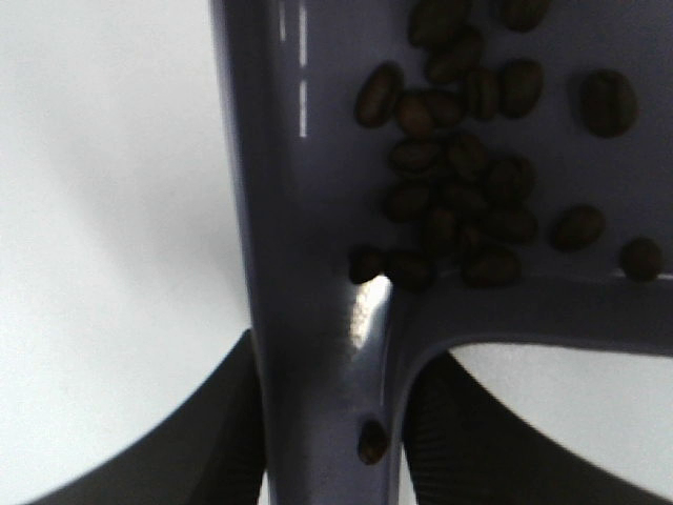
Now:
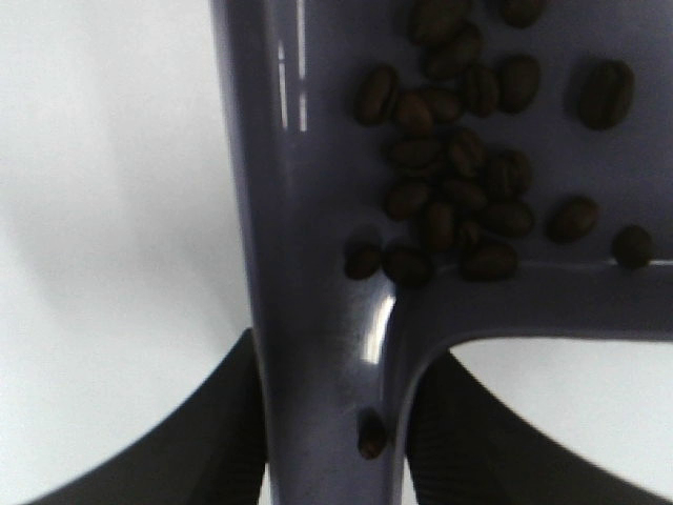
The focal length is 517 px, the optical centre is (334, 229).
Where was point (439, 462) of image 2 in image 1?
on the gripper
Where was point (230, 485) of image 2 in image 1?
on the gripper
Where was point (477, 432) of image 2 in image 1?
on the gripper
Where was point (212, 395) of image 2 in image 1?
on the gripper
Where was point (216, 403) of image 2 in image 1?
on the gripper
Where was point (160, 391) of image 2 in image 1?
hidden
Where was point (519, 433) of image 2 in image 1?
on the gripper
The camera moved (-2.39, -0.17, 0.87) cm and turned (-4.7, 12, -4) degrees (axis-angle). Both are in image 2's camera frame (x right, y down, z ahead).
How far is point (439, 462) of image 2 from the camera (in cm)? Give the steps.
Same point in image 1: it moves with the camera, so can't triangulate
Estimated depth ≈ 9.0 cm
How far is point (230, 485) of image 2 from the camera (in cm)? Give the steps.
Same point in image 1: it moves with the camera, so can't triangulate
Estimated depth ≈ 7.8 cm
